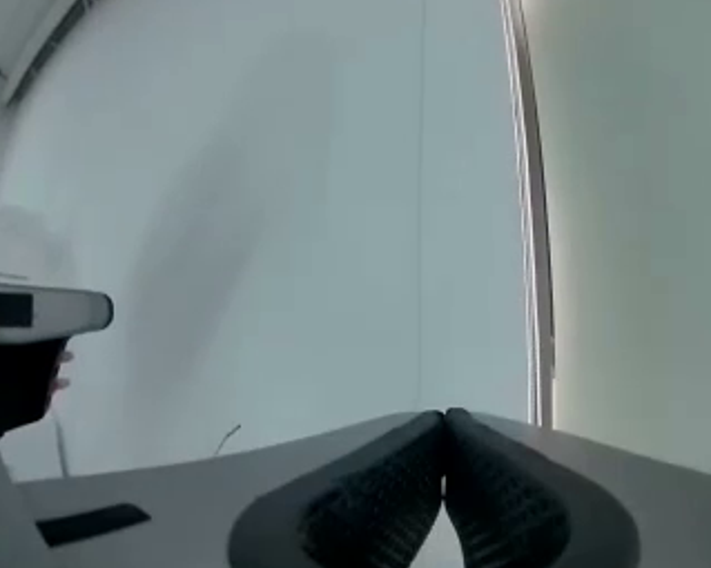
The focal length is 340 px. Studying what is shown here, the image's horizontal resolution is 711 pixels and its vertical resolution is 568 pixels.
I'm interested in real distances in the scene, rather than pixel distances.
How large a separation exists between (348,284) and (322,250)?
51 millimetres

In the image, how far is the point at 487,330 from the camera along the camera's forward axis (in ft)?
0.923

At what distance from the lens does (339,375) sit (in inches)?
14.08

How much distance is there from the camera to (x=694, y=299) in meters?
0.278

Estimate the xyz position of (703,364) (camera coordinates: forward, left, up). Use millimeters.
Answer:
(272, -409, -116)

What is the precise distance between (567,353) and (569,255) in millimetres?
122

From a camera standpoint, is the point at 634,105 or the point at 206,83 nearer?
the point at 634,105

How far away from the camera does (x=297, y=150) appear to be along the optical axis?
0.409 m

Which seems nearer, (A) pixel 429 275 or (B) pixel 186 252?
(A) pixel 429 275

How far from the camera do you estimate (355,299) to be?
1.156 feet

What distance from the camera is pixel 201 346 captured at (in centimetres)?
47.4

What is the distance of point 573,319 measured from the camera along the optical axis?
13.83 inches

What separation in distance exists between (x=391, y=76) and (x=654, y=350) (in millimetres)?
464

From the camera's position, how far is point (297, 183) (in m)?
0.404

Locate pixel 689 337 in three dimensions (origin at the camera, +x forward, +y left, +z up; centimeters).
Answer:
(28.2, -39.3, -8.0)

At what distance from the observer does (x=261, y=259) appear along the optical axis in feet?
1.392

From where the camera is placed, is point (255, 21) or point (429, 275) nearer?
point (429, 275)

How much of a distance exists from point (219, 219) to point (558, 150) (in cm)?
47.6

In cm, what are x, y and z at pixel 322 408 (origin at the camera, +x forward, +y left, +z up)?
(36.7, 3.9, -13.5)

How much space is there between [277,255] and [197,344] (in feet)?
0.625

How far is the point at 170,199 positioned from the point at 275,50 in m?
0.299
